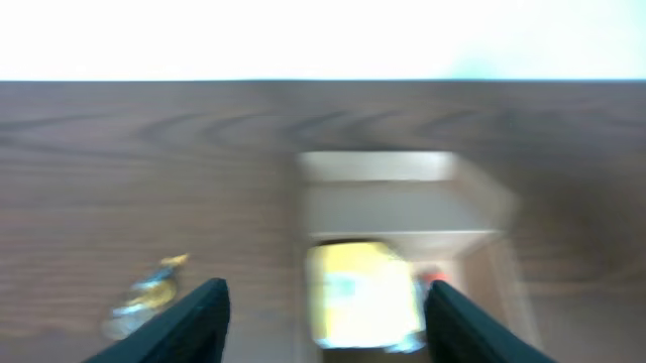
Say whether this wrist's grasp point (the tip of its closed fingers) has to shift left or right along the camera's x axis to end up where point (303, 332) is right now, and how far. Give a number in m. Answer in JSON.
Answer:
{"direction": "left", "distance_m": 0.024}

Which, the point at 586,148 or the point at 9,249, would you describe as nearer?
the point at 9,249

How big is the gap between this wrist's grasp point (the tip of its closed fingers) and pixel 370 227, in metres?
0.231

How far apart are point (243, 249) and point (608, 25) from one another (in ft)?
1.957

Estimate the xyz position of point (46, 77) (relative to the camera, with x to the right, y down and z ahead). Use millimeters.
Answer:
(-413, -156, 480)

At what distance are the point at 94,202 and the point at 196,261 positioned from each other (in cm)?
15.5

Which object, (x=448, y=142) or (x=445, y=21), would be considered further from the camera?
(x=448, y=142)

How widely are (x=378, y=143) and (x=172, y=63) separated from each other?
322 millimetres

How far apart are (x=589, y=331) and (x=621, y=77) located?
1.494 ft

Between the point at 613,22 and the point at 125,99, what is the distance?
2.343ft

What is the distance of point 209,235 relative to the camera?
397mm

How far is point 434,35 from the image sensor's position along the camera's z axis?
46.2 cm

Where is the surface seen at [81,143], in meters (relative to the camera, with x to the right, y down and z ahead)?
(-0.332, -0.052, 0.440)

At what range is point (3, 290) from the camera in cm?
35.3

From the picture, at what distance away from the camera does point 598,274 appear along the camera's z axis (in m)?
0.410

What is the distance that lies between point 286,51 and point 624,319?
1.802 ft

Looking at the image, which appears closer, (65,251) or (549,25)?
(65,251)

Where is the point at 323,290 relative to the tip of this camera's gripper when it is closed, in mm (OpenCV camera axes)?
(-1, 61, 190)

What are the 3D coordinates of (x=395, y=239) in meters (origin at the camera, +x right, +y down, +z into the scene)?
(0.069, 0.057, 0.326)

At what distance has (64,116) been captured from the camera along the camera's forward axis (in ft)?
1.501

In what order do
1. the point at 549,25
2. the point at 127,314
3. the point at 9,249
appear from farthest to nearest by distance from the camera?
1. the point at 549,25
2. the point at 9,249
3. the point at 127,314

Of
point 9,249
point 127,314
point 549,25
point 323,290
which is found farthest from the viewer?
point 549,25

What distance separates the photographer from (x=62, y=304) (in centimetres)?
35.1

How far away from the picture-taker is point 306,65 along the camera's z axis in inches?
19.48

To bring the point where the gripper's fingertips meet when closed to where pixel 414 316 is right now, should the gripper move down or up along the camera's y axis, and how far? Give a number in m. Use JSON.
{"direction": "down", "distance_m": 0.083}

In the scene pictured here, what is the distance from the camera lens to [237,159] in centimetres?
44.7

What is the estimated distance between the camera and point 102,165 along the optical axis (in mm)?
428
